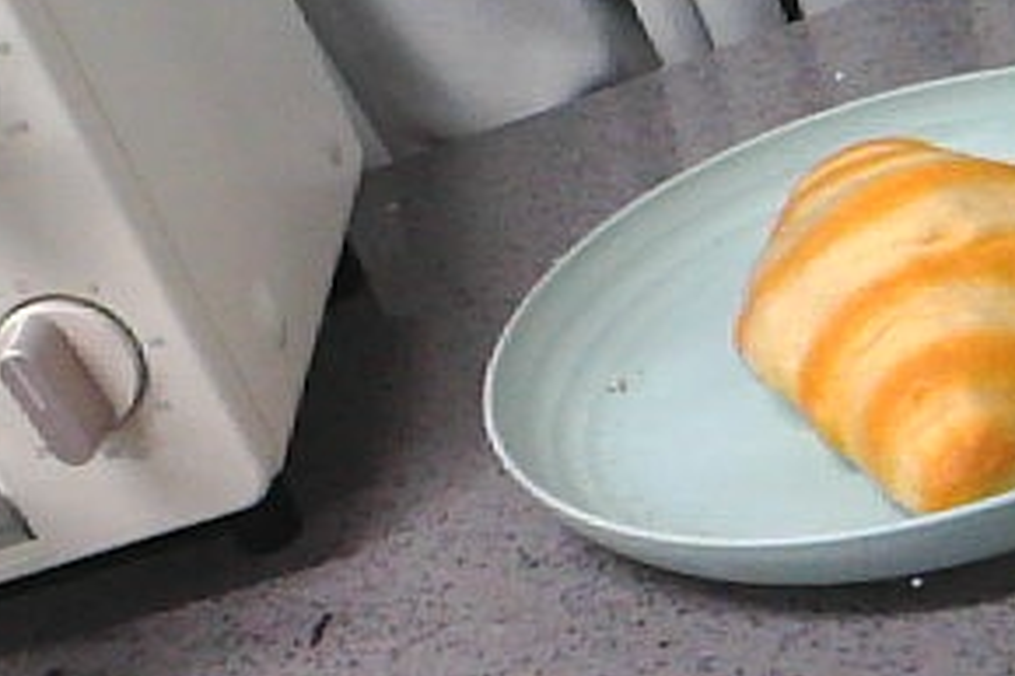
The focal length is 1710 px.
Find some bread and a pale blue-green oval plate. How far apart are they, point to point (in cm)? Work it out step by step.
Bread: at (925, 302), depth ~ 35.4 cm
Pale blue-green oval plate: at (631, 418), depth ~ 43.3 cm
Difference across the image ~ 5.9 cm
Depth difference = 43.3 - 35.4 = 7.9 cm
Straight-line distance = sqrt(difference across the image**2 + depth difference**2) = sqrt(5.9**2 + 7.9**2) = 9.9 cm
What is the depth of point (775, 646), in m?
0.34
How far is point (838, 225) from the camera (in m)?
0.38
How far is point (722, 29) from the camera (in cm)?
63.4
